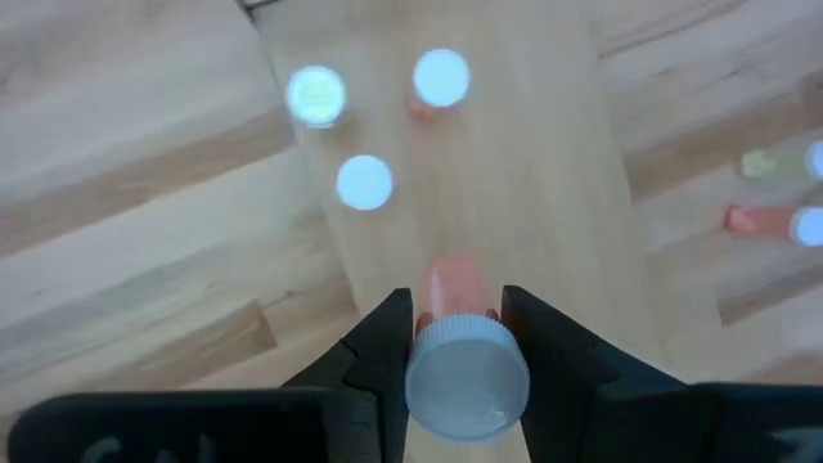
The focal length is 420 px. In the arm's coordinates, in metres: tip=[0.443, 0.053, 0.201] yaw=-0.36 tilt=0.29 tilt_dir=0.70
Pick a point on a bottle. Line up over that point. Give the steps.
Bottle: at (459, 347)
Going straight down, the gripper lands at: (454, 308)
Offset right in the image ~ -0.007 m
Offset up in the image ~ 0.003 m
Image right, in the arm's axes = (cos(yaw), sin(yaw)) = (cos(-0.36), sin(-0.36)) = (0.936, -0.352)
Image up, in the arm's axes = (-sin(yaw), cos(yaw)) = (0.352, 0.936)
Move = offset right * image right + offset up * image up = -0.007 * (0.936, -0.352) + 0.003 * (0.352, 0.936) = (-0.005, 0.005) m
Goal = tip + move = (0.443, 0.053) + (-0.005, 0.005) = (0.438, 0.058) m
Length of the move = sqrt((-0.005)**2 + 0.005**2) = 0.007 m
Lined up already (within 0.02 m)? 0.007 < 0.02, so yes
